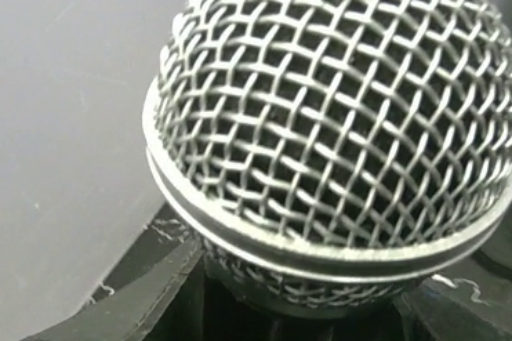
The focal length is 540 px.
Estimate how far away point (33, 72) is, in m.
0.421
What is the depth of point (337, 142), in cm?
7.4
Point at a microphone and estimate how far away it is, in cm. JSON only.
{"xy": [334, 105], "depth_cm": 7.4}
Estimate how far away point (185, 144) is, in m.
0.082
